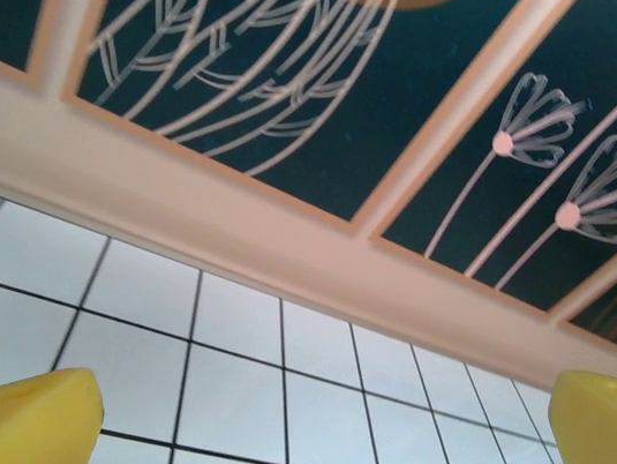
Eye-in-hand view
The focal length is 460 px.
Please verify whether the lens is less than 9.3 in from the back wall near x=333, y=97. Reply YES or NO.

NO

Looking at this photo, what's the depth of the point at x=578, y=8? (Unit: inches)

About 15.9 in.

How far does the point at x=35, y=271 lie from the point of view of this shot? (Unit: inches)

The camera is 15.7 in from the point at x=35, y=271.

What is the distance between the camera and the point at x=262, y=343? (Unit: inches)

18.8 in from the camera.

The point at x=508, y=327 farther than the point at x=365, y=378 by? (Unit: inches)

That's about 5.7 in.

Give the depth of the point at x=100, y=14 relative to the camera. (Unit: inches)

Roughly 15.1 in from the viewpoint.

